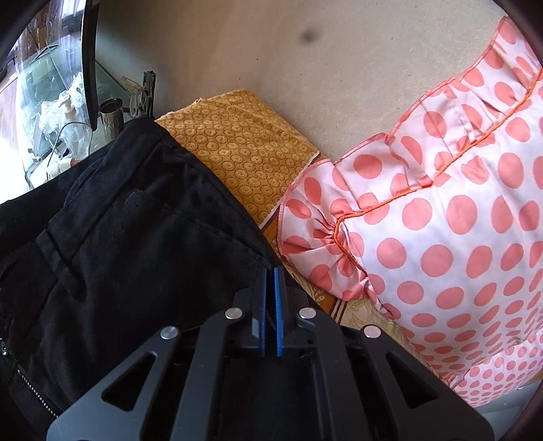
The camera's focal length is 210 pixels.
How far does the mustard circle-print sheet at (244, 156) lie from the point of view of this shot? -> approx. 182mm
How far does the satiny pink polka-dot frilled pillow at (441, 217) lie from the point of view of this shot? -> approx. 117mm
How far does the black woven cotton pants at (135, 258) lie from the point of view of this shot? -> approx. 104mm
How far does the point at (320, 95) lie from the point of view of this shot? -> approx. 224mm
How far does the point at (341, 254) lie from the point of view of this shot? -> approx. 187mm
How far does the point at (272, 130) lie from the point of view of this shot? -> approx. 214mm
